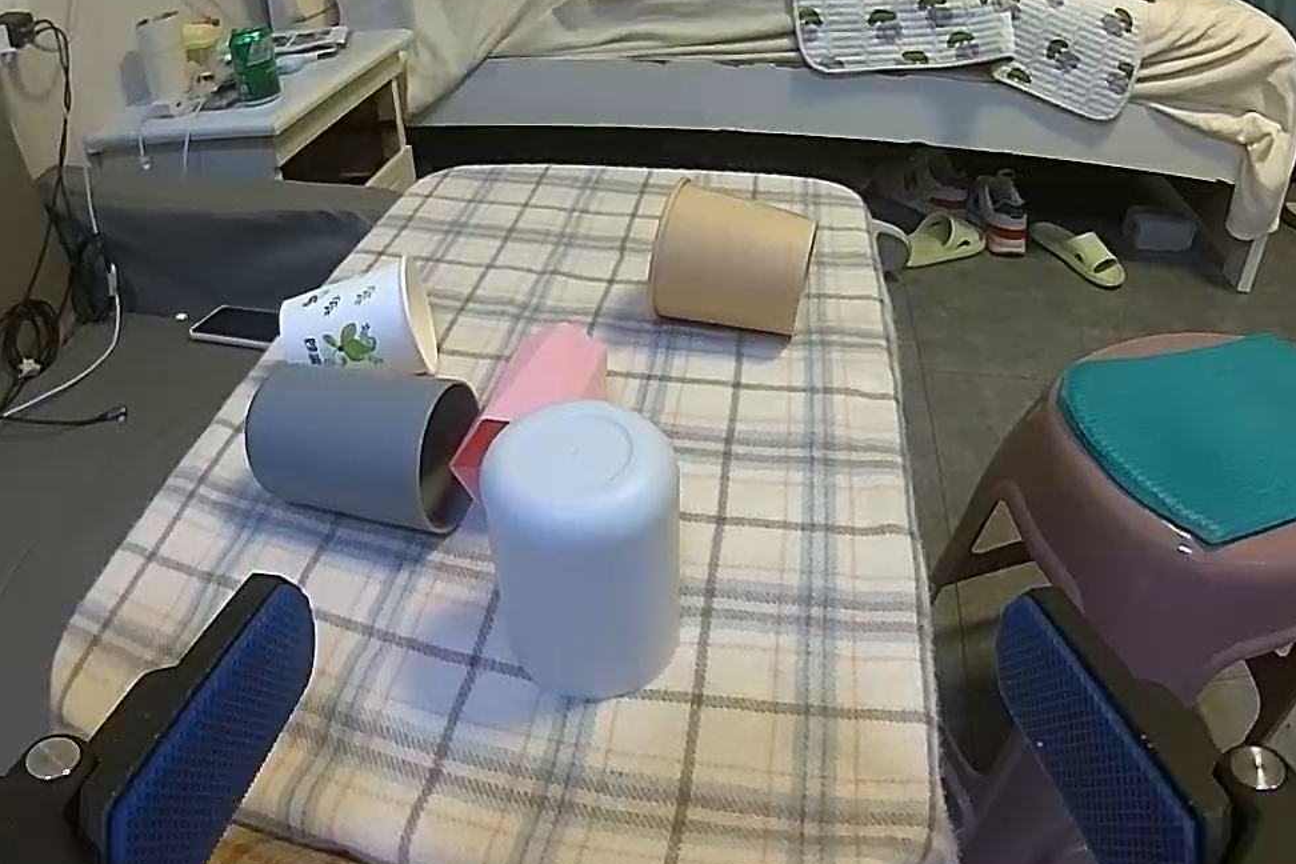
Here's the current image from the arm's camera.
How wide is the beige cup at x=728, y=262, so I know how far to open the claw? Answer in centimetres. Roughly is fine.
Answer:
Approx. 9 cm.
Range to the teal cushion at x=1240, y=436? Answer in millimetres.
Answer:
Approx. 477 mm.
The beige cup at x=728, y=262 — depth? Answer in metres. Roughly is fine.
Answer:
Approx. 0.47 m.
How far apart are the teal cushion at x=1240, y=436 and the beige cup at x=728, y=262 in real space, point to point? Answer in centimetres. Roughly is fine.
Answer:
Approx. 39 cm.
